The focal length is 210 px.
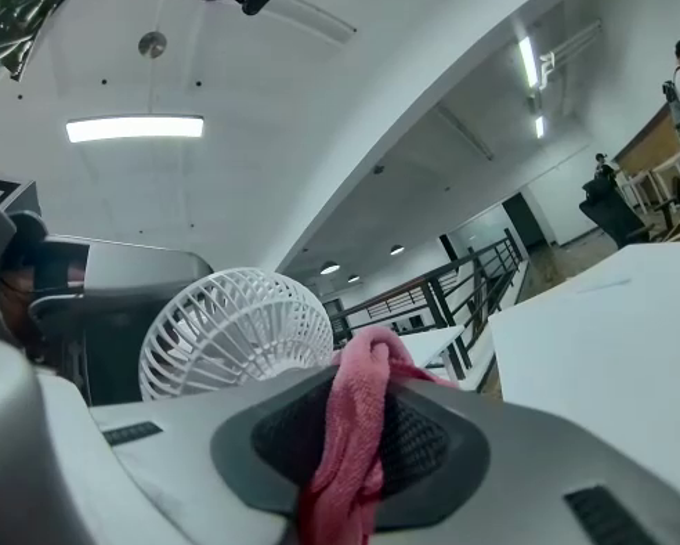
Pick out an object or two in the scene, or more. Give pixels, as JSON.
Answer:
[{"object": "pink cloth", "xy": [348, 443]}]

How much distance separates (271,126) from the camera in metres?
2.375

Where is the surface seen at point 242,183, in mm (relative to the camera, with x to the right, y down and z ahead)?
(-1677, -1492, 3215)

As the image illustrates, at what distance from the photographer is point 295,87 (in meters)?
1.930

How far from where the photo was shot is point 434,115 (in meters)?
2.806

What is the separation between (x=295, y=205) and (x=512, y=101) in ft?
15.277

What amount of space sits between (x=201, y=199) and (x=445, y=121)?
15.009 ft

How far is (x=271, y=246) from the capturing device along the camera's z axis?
12.250ft

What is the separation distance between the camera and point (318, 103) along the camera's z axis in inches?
76.53

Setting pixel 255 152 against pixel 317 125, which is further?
pixel 255 152

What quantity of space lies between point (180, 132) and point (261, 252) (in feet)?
9.874

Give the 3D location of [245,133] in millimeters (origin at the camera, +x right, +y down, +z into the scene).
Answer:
(-1300, -1832, 2343)

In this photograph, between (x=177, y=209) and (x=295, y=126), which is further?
(x=177, y=209)

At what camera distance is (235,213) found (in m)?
3.912

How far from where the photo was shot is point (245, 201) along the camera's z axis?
3673 millimetres

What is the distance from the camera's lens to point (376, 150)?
1.592 metres

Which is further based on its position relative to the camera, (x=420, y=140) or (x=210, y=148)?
(x=420, y=140)

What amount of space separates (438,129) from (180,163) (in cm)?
433.2
